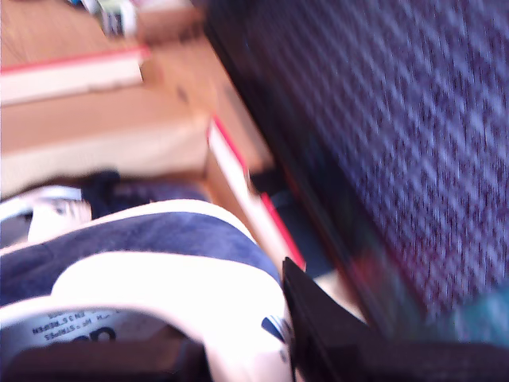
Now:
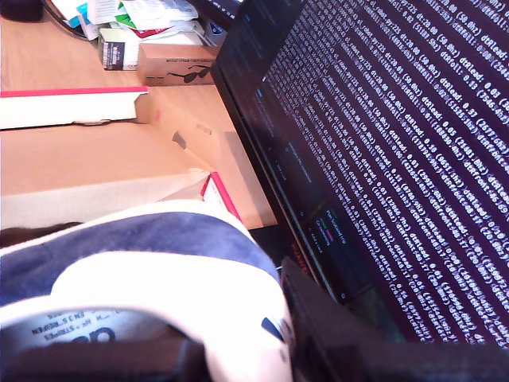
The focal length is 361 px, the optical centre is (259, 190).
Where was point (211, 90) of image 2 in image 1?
[205, 47]
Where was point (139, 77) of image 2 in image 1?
[139, 42]
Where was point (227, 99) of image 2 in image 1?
[221, 55]
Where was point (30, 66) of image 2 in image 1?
[42, 42]
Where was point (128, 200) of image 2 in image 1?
[146, 148]
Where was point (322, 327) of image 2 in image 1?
on the gripper
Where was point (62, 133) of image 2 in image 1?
[80, 99]
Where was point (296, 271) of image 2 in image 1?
on the gripper
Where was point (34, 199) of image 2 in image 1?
[72, 150]
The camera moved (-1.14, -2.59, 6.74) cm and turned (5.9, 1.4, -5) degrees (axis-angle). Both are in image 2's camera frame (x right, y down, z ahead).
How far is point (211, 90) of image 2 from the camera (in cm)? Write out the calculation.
Same point in image 1: (205, 47)
Lens distortion: small
Without the rotation = (205, 47) rotated by (-5.9, -1.4, 5) degrees = (209, 84)
Disparity in y = 84 - 90 = -6 px, too small to triangulate
Depth ~ 62.0 cm
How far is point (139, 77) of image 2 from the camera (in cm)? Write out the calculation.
Same point in image 1: (139, 42)
Lens distortion: small
Without the rotation = (139, 42) rotated by (-5.9, -1.4, 5) degrees = (145, 73)
Disparity in x = 145 - 139 = 6 px, too small to triangulate
Depth ~ 56.4 cm
